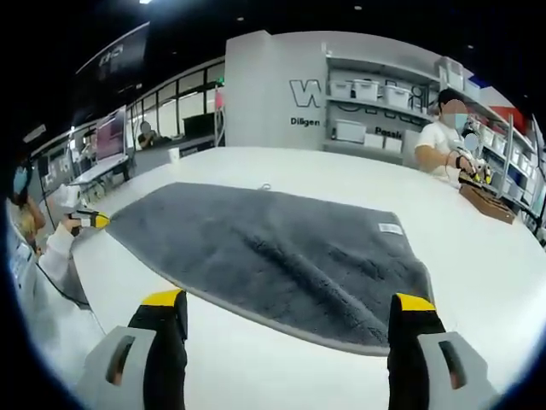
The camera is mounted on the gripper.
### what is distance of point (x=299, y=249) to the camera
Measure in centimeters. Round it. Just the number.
27

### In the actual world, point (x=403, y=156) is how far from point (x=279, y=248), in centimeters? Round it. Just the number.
227

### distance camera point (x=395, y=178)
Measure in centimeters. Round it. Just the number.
66

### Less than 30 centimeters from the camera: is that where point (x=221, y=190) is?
Nope

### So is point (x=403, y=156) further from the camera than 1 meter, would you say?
Yep

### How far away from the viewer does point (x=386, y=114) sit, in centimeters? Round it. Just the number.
203

